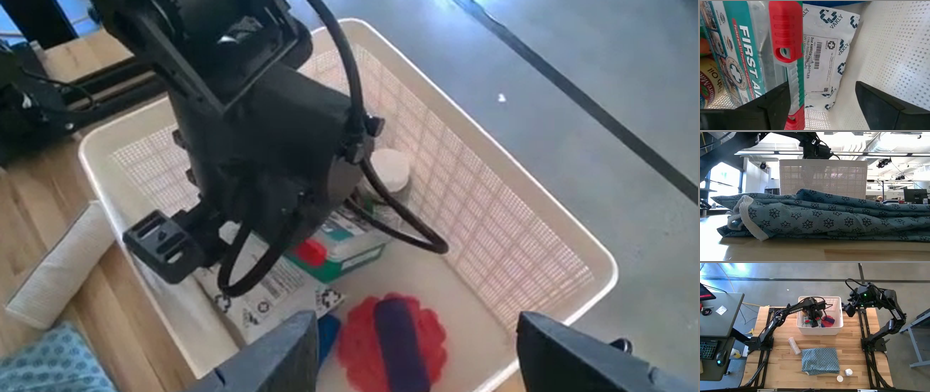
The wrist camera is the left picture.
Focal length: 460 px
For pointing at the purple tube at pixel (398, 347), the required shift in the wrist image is down.
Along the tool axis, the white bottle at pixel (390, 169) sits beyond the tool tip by 16.5 inches.
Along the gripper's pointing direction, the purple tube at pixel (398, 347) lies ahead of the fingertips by 12.8 inches.
